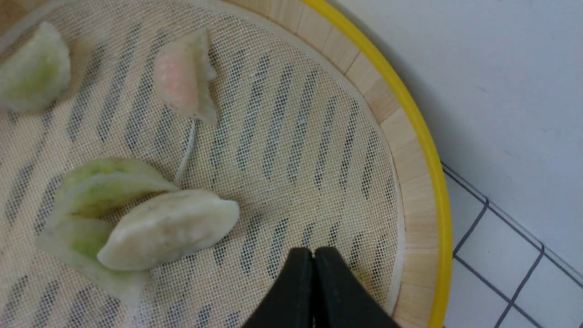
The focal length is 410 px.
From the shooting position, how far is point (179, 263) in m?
0.208

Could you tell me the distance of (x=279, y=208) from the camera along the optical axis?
22.0 cm

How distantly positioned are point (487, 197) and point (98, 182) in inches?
8.47

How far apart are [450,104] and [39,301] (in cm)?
22.0

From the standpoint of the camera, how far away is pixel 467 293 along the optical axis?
0.234m

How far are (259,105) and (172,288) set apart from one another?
10.4 centimetres

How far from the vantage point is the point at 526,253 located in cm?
24.6

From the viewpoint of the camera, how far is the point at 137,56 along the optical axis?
218 mm

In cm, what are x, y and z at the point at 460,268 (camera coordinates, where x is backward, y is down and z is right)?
(-23.6, 5.5, 9.1)

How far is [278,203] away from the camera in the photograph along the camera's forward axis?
220 millimetres

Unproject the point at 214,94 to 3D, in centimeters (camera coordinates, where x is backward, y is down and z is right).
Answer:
(-22.3, -4.2, -4.6)

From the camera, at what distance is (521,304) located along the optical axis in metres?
0.239

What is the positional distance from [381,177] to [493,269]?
0.085 m

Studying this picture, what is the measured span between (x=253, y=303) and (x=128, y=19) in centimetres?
16.2

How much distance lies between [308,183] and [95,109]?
0.115 m

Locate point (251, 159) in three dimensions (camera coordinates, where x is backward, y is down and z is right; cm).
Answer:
(-22.0, -0.6, -2.6)

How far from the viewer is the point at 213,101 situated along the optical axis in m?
0.222

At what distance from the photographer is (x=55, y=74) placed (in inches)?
8.01
